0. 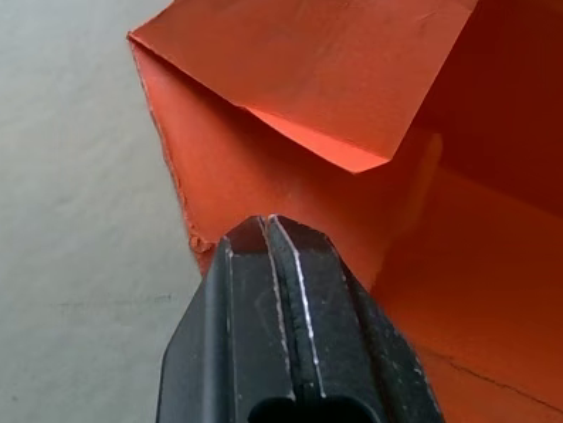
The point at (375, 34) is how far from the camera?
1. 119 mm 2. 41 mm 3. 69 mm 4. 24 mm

1

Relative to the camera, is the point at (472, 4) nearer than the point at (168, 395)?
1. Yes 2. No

2

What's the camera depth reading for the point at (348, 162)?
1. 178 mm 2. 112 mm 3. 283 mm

2

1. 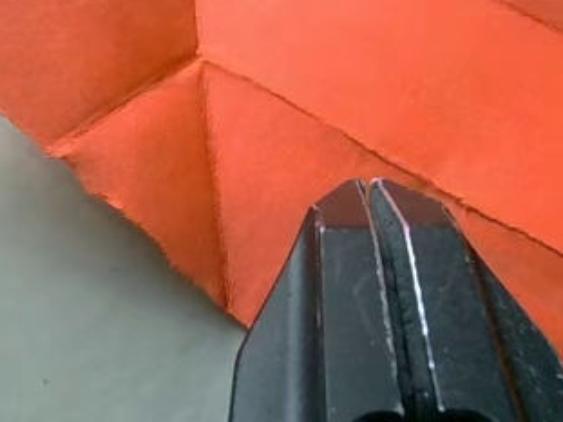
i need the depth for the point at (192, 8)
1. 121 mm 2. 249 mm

1

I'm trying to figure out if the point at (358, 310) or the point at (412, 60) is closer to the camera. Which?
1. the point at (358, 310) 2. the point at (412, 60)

1

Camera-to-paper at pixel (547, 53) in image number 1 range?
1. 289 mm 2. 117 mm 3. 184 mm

2

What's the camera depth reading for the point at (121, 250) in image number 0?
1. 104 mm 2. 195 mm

1

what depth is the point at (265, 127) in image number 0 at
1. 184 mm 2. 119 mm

2

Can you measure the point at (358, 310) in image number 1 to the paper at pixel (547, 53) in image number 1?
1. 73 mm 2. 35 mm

1

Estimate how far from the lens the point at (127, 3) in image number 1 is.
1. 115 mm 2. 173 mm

1

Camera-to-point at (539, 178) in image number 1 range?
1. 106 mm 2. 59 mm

1

